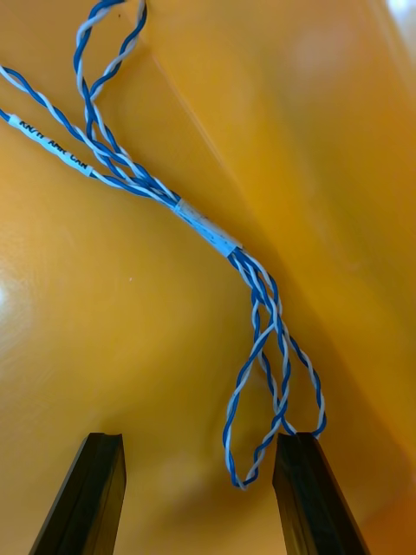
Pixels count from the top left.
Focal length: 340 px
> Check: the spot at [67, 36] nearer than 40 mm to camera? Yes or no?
no
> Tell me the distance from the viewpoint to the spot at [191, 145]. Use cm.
Looks like 9.7 cm.
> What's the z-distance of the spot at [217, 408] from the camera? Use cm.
10.7 cm or so.
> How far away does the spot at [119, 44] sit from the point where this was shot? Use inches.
Looks like 3.6 in.
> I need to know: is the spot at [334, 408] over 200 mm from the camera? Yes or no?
no
